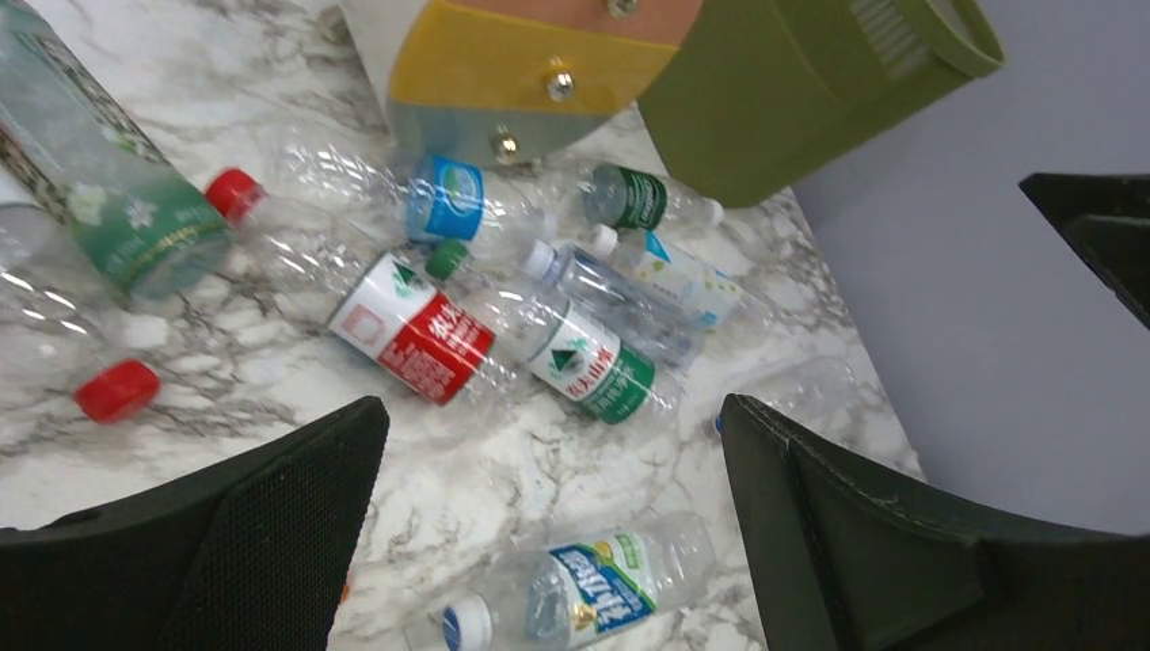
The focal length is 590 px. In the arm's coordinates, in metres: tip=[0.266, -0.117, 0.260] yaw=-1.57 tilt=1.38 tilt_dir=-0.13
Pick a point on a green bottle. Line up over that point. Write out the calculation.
Green bottle: at (82, 156)
Where the gripper would land: (301, 527)
Error right in the picture ~ -0.149 m
Error up in the picture ~ 0.160 m
Picture right, in the arm's axes = (cos(yaw), sin(yaw)) = (cos(-1.57), sin(-1.57)) = (0.001, -1.000)
Picture up, in the arm's axes = (-sin(yaw), cos(yaw)) = (1.000, 0.001)
Move = error right * picture right + error up * picture up = -0.149 * (0.001, -1.000) + 0.160 * (1.000, 0.001) = (0.160, 0.149) m
New position = tip + move = (0.266, -0.117) + (0.160, 0.149) = (0.426, 0.032) m
Length of the move = sqrt(0.160**2 + 0.149**2) = 0.219 m
Lined up already (within 0.02 m)? 0.219 >= 0.02, so no
